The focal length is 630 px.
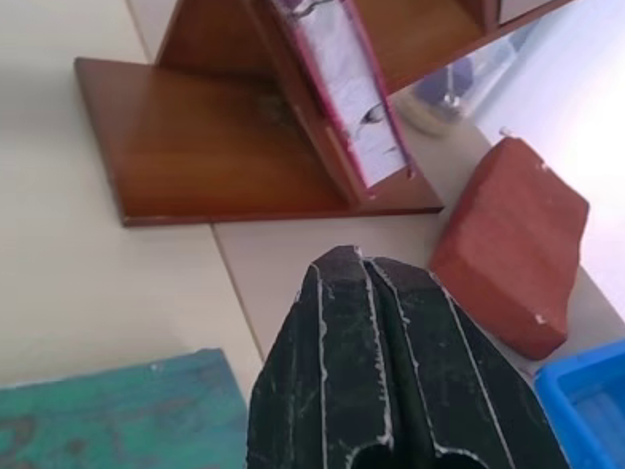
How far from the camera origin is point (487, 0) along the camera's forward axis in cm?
36.6

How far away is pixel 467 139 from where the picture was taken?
72.9cm

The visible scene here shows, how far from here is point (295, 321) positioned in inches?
2.96

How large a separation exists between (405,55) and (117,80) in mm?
212

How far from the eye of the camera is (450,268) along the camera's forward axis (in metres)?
0.50

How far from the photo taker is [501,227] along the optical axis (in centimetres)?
55.6

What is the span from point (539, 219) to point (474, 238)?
0.11 metres

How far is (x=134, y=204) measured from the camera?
400mm

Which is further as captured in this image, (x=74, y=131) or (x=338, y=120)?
(x=74, y=131)

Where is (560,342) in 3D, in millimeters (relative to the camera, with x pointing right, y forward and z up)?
(197, 505, -85)

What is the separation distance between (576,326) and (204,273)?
0.35 metres

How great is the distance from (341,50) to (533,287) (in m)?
0.34

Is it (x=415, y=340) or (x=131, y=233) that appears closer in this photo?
(x=415, y=340)

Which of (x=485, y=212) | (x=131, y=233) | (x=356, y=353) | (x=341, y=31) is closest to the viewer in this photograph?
(x=356, y=353)

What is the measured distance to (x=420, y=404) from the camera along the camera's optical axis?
0.206ft

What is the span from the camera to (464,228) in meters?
0.53

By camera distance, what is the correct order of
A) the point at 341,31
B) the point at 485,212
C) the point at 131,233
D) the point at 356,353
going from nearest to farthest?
the point at 356,353 < the point at 341,31 < the point at 131,233 < the point at 485,212

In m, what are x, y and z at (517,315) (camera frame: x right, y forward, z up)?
(0.162, 0.501, -0.063)

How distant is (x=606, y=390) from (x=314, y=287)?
54.5 cm

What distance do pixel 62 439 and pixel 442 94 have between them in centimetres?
53.0

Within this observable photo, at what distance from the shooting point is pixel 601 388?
542 millimetres

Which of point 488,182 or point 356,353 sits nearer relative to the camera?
point 356,353

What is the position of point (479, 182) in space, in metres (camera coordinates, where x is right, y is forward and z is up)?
(0.159, 0.600, 0.049)
